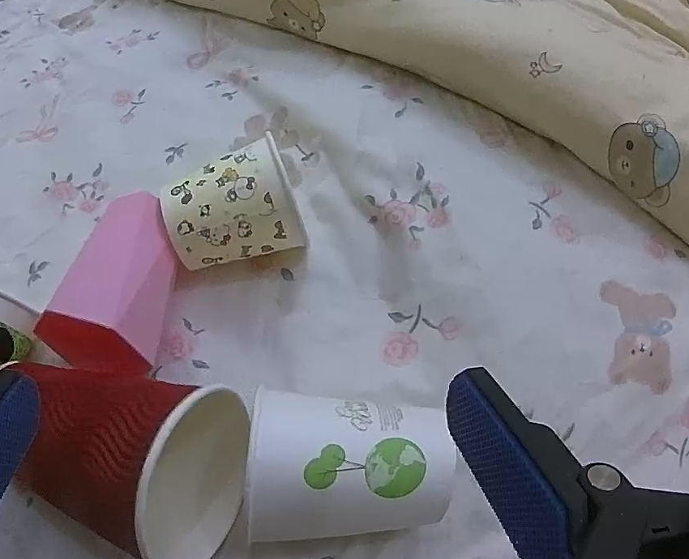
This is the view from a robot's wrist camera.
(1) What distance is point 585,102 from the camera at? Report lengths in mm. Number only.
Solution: 265
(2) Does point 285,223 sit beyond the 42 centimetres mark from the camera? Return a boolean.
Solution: False
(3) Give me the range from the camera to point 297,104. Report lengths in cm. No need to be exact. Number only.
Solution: 34
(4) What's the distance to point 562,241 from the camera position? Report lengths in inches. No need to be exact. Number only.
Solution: 11
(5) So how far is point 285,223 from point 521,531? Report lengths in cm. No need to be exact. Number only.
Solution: 20
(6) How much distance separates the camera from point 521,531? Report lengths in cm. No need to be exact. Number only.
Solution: 8
